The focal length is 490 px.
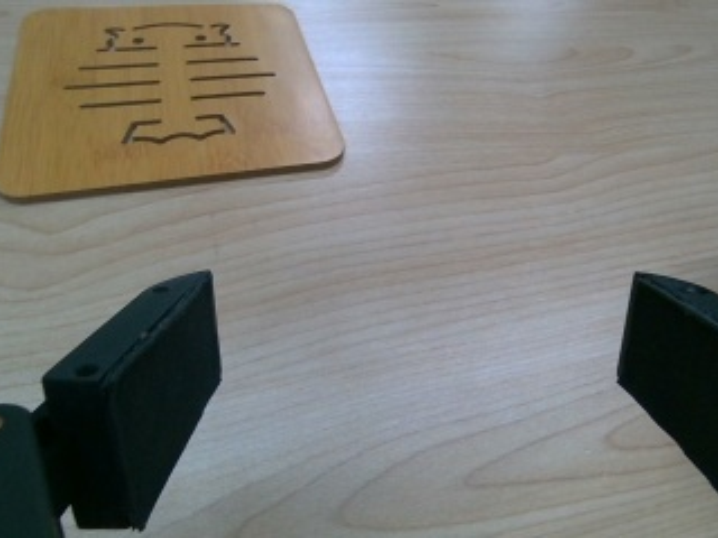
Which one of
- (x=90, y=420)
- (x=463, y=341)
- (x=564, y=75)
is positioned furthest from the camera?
(x=564, y=75)

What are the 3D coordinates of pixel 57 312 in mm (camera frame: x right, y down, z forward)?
(-100, 14, 164)

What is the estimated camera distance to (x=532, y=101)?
0.262 meters

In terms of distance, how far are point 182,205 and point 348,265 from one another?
0.232 feet

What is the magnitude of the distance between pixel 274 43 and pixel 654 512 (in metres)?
0.267

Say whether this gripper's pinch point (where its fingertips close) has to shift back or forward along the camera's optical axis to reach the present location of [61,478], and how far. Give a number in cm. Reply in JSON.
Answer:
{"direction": "back", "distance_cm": 4.8}

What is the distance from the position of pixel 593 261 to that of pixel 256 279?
0.136 m

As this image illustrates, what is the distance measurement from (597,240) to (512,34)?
16.9 centimetres

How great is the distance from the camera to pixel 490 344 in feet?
0.561

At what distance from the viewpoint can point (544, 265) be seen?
0.638ft

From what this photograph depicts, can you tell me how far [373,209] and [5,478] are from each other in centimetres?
16.3

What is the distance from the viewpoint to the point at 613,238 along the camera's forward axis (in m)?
0.207

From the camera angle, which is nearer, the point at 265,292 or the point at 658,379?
the point at 658,379

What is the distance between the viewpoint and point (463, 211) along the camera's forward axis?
20.8 cm

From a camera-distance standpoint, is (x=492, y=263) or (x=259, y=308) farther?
(x=492, y=263)

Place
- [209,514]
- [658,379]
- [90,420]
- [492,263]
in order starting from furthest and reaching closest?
[492,263] → [209,514] → [658,379] → [90,420]

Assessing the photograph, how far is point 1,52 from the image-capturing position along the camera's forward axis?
0.800 feet

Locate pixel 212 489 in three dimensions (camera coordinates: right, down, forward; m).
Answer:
(-0.041, 0.061, 0.136)

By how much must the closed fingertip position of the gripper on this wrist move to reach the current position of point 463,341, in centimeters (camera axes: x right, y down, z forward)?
(2.3, 1.8, 5.7)

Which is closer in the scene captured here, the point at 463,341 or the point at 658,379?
the point at 658,379

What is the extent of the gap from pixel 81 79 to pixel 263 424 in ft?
0.620

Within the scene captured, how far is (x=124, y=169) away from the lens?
0.655 ft

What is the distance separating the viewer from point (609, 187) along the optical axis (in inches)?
8.93

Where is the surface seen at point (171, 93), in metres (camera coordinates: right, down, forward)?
(-0.088, -0.083, 0.232)

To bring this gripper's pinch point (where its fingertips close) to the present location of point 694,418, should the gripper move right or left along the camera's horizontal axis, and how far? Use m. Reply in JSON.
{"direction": "right", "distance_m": 0.040}

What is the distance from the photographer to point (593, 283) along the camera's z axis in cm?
19.1

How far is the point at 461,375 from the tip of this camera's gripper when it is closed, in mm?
61
